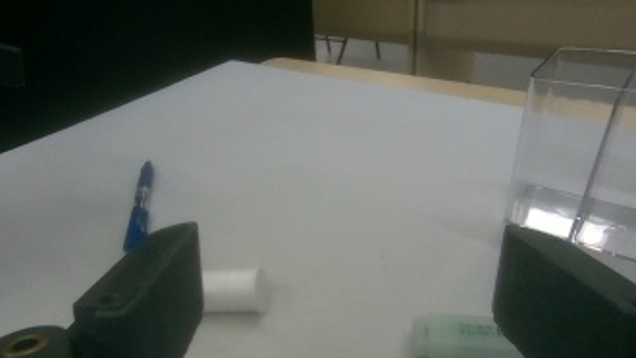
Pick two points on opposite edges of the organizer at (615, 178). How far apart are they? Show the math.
Physical size: about 11.8 cm
Opposite edges: (612, 252), (625, 52)
Size in pixels = sqrt((625 - 612)^2 + (252 - 52)^2) = 200 px
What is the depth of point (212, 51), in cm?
123.7
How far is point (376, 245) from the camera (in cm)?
28.5
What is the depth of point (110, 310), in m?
0.063
